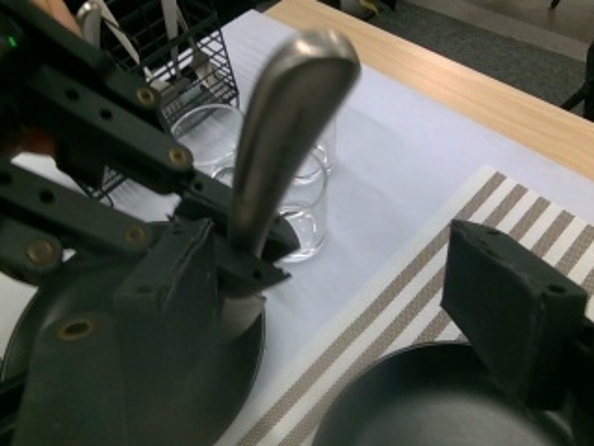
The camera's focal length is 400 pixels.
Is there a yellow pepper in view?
No.

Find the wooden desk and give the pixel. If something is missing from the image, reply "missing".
(498,99)

